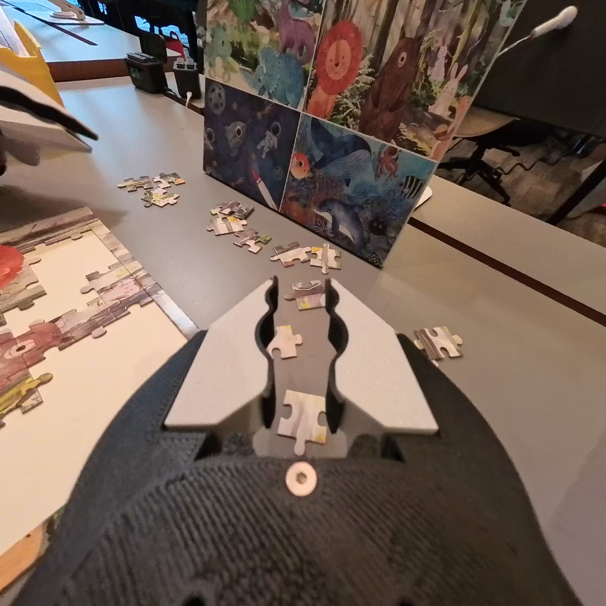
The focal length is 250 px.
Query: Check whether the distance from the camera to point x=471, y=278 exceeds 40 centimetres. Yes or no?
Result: No.
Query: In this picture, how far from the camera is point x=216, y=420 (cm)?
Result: Somewhere near 6.4 centimetres.
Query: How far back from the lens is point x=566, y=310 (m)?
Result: Estimated at 0.276 metres.
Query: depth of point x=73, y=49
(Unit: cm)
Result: About 63.8 centimetres from the camera.
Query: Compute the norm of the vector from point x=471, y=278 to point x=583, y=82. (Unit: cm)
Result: Around 17.1 centimetres.
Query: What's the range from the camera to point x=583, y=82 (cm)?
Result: Estimated at 18.4 centimetres.
